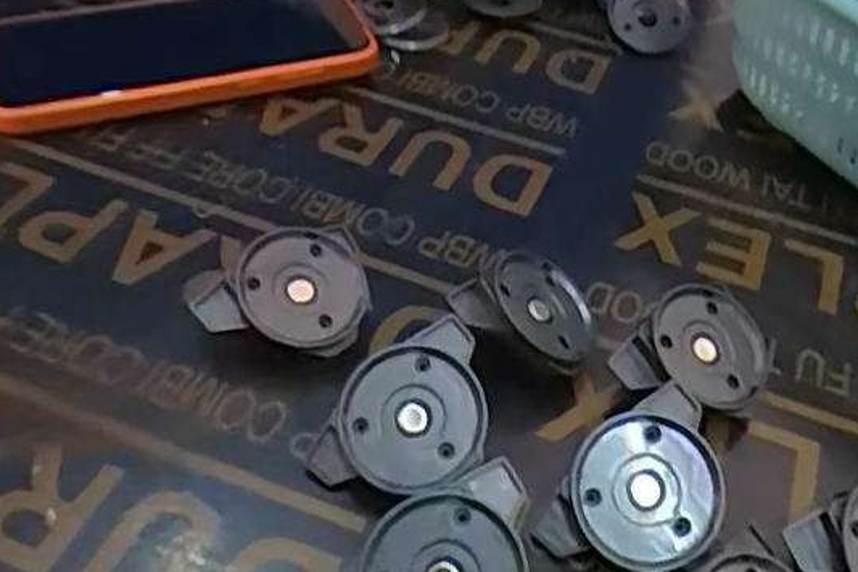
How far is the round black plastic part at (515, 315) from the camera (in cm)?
32.5
